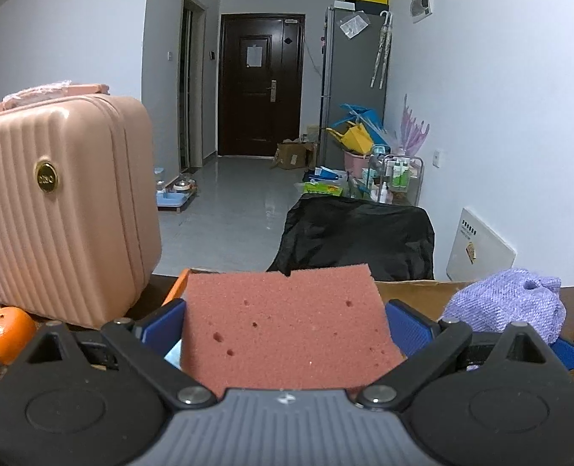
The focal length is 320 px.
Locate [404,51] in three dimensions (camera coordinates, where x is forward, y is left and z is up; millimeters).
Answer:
(1925, -862, 1323)

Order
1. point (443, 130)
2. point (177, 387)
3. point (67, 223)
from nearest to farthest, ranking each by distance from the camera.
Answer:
point (177, 387) < point (67, 223) < point (443, 130)

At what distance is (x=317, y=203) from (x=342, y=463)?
1.014m

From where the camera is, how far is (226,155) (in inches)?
176.77

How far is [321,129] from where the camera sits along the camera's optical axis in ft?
8.803

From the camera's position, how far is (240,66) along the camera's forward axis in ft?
12.986

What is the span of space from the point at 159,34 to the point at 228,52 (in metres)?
1.915

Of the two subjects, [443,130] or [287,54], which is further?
[287,54]

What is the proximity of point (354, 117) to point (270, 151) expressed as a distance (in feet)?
7.696

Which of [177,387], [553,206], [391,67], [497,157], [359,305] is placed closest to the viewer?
[177,387]

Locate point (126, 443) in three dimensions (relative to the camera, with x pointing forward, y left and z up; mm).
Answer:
(41, 28, -37)

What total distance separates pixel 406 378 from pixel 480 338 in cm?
4.1

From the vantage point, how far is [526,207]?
798 millimetres

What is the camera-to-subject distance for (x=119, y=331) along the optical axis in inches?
3.35

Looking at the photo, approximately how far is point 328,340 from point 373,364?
0.89 inches

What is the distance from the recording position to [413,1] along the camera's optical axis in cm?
155.9

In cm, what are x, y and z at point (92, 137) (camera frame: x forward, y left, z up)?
(20.9, 15.4, 7.4)

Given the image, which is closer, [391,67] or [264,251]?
[264,251]

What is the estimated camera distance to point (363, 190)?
214.1 cm

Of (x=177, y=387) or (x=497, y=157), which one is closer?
(x=177, y=387)

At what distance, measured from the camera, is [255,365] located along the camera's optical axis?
0.403ft

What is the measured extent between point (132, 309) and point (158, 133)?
2.632m

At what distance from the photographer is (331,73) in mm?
2417
